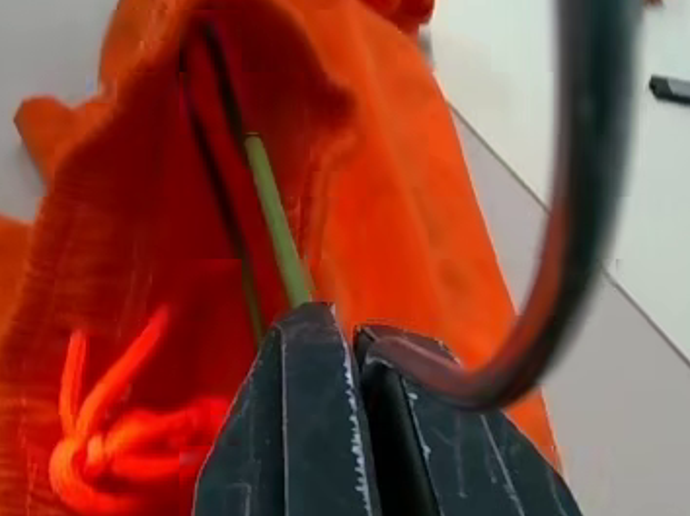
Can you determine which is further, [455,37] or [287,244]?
[455,37]

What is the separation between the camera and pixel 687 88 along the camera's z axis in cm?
42.5

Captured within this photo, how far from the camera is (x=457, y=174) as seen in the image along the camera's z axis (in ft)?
1.00

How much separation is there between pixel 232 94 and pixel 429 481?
0.303 feet

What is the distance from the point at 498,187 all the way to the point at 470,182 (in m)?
0.04

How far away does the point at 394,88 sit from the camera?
320 millimetres

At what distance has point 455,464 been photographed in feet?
0.21

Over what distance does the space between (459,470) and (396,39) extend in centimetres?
30.6

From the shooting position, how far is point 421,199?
0.941 ft

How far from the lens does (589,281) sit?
0.06 metres

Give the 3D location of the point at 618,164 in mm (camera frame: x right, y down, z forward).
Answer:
(20, -7, 59)

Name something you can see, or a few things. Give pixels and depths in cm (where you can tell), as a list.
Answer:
- wire hanger [583,74]
- orange drawstring knot [100,444]: 13.7 cm

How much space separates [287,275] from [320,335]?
0.04m

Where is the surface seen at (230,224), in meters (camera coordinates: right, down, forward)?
(-0.021, -0.006, 0.145)

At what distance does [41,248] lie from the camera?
140 millimetres

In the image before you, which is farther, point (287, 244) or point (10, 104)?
point (10, 104)

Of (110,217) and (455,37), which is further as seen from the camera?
(455,37)

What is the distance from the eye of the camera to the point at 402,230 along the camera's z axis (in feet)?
0.82
